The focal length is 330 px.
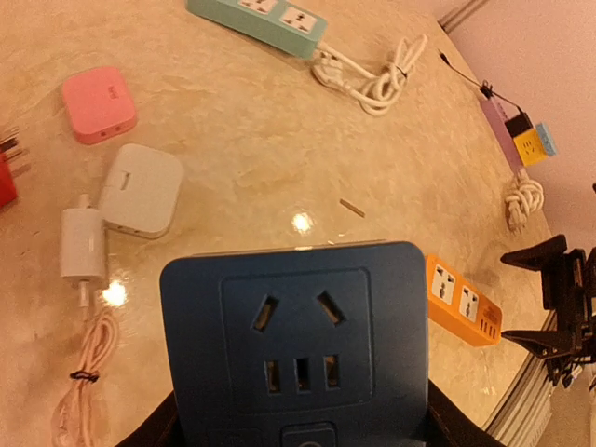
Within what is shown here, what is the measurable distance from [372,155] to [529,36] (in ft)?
1.98

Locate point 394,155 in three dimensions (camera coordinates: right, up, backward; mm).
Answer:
(115, 82, -381)

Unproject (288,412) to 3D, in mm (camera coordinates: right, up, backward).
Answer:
(-2, -40, -62)

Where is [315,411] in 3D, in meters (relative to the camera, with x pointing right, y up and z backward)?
(0.003, -0.040, -0.063)

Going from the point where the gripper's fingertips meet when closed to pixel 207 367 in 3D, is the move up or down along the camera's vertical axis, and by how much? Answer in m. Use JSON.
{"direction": "up", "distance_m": 0.021}

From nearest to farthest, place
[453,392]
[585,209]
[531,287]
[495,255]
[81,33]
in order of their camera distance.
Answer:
[81,33]
[453,392]
[495,255]
[531,287]
[585,209]

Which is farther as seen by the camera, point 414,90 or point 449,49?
point 449,49

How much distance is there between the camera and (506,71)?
0.63 meters

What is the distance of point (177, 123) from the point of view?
0.26 metres

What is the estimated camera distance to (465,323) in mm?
313

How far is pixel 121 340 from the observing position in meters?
0.20

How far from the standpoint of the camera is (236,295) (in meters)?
0.06

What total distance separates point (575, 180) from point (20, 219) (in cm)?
92.4

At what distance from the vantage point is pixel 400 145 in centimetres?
39.5

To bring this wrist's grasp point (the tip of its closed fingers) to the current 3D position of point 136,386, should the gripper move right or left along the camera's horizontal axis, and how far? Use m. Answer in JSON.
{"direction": "left", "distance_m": 0.113}

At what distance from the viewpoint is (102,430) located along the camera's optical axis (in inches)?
6.56

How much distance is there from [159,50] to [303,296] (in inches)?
12.33

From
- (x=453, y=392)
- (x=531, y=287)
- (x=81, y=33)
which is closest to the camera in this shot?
(x=81, y=33)

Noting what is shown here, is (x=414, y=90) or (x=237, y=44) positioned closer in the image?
(x=237, y=44)

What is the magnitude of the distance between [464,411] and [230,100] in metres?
0.43

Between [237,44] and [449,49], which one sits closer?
[237,44]

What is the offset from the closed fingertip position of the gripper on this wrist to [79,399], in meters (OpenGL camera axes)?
(-0.128, -0.050, -0.047)

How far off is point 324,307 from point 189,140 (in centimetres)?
23.8

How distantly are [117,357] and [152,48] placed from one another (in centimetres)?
27.8

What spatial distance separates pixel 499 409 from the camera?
353 millimetres

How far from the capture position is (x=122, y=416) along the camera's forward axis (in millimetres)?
177

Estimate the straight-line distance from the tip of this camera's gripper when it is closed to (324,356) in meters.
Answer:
0.04
